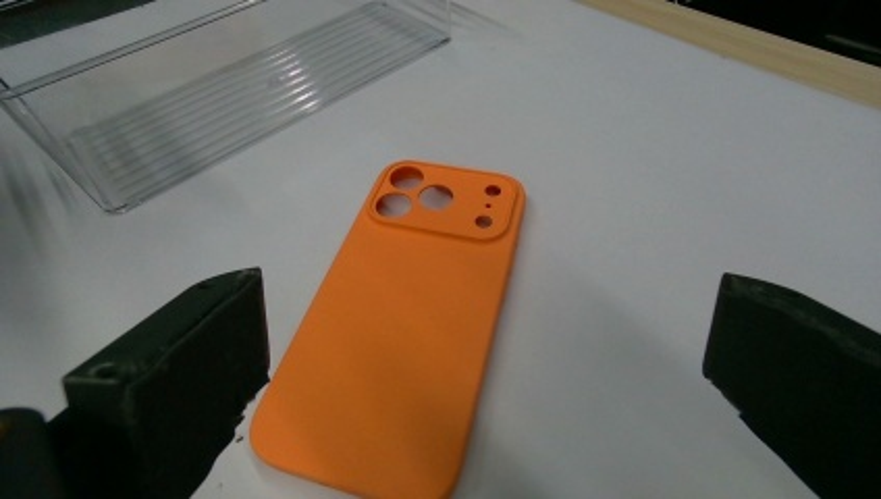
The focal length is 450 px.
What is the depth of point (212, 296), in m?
0.067
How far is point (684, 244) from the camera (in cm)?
20.9
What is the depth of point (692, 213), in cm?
21.9
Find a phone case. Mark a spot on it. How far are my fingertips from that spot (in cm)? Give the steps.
Where the fingertips would meet: at (475, 275), depth ≈ 11.2 cm
Phone case: at (406, 321), depth ≈ 17.9 cm
Ahead = object depth - fingertip depth = 17.9 - 11.2 = 6.7 cm
Right of the fingertips ≈ -2.2 cm
Down from the fingertips ≈ 2.2 cm
Distance = √(ahead² + right² + down²) = √(6.7² + (-2.2)² + 2.2²) = 7.4 cm
